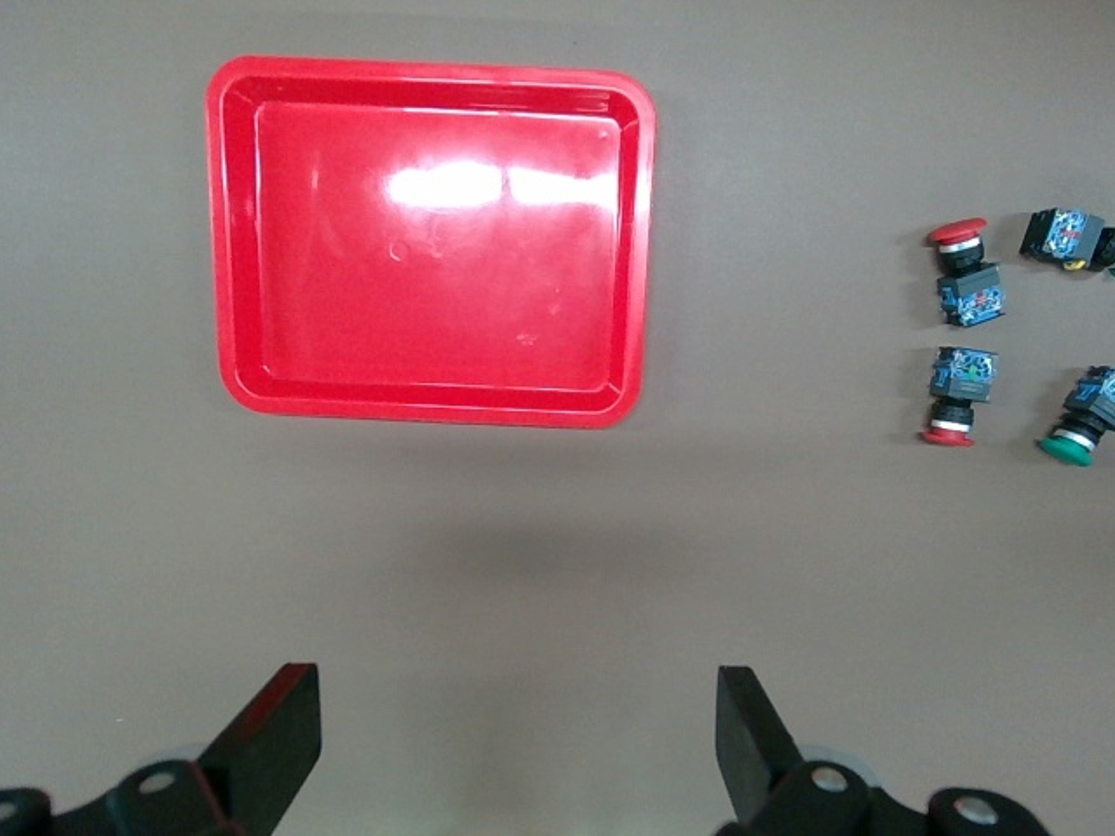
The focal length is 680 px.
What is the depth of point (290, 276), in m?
0.542
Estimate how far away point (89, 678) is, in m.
0.614
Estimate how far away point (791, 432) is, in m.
0.567
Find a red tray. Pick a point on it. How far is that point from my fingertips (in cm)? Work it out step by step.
Where the fingertips would meet: pixel (520, 680), depth ≈ 16.4 cm
Red tray: pixel (431, 227), depth ≈ 53.4 cm
Forward = object depth - fingertip depth = 53.4 - 16.4 = 37.0 cm
Right of the fingertips ≈ -9.4 cm
Down from the fingertips ≈ -21.9 cm
Straight-line distance = sqrt(forward^2 + right^2 + down^2) = sqrt(37.0^2 + (-9.4)^2 + (-21.9)^2) = 44.0 cm
